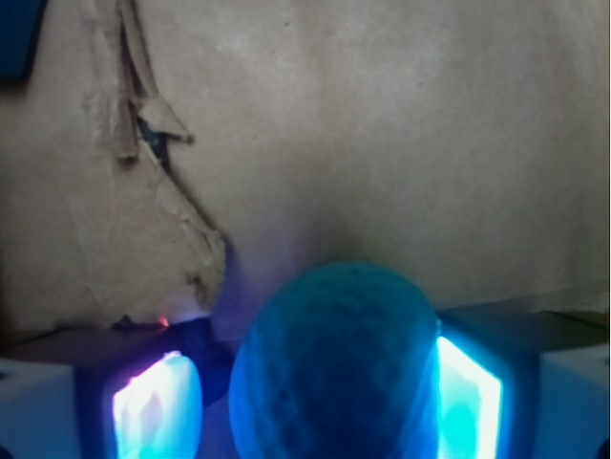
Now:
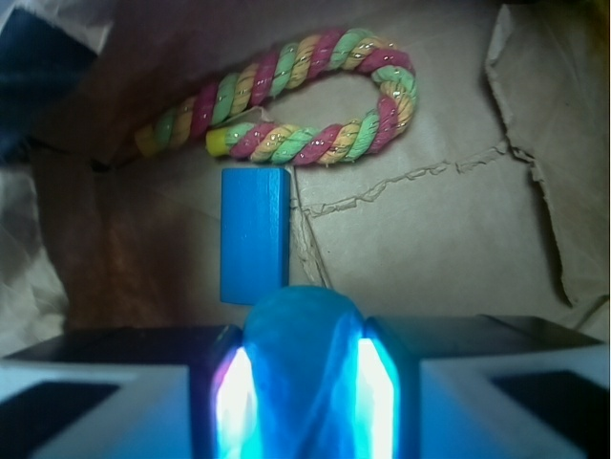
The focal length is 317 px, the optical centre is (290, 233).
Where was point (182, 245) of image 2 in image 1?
out of view
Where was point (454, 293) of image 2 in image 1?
[465, 148]
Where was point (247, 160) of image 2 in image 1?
out of view
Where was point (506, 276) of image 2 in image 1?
[580, 143]
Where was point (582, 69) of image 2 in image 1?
out of view
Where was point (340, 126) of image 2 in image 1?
out of view
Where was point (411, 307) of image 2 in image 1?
[352, 160]
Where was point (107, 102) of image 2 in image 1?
out of view
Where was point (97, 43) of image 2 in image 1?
out of view
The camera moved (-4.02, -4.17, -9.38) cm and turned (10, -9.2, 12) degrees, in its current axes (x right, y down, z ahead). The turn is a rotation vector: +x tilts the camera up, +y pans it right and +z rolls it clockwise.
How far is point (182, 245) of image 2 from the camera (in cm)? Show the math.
Same point in image 1: out of view, so can't triangulate
Depth ≈ 16.3 cm
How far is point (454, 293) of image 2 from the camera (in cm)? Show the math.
Same point in image 1: (465, 148)
Lens distortion: small
Corrected for the turn = (465, 148) rotated by (-10, 9.2, -12) degrees = (510, 158)
Parallax in y = 158 − 293 = -135 px
Pixels from centre = 158 − 233 = -75 px
Depth = (focal length × move down − pixels from centre × move ahead) / parallax = (317 × (-4.17) − (-75) × (-9.38)) / (-135) = (-1321.89 − 703.5) / (-135) = -2025.39 / (-135) = 15.0 cm
